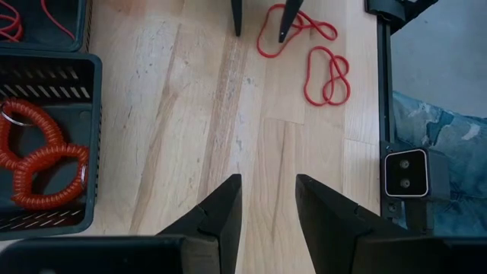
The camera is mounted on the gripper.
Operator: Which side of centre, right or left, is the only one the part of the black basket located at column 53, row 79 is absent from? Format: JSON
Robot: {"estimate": "right"}
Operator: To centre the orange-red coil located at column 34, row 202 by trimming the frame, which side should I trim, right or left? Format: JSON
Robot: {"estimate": "right"}
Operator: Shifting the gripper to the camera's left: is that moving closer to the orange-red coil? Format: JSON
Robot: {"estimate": "yes"}
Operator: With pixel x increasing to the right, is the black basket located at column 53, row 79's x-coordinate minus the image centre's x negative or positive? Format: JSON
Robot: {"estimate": "negative"}
